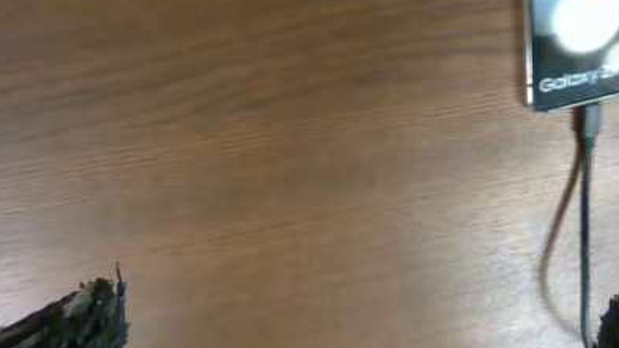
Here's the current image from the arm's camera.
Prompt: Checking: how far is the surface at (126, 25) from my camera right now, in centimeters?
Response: Approx. 21.1 centimeters.

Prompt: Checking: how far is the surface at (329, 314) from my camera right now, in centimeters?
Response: Approx. 28.6 centimeters.

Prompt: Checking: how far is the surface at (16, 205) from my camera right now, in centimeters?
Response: Approx. 23.9 centimeters.

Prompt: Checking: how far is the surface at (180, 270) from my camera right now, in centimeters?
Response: Approx. 26.2 centimeters.

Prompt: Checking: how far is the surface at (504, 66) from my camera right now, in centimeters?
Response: Approx. 23.4 centimeters.

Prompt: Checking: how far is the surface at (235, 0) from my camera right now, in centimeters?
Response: Approx. 21.0 centimeters.

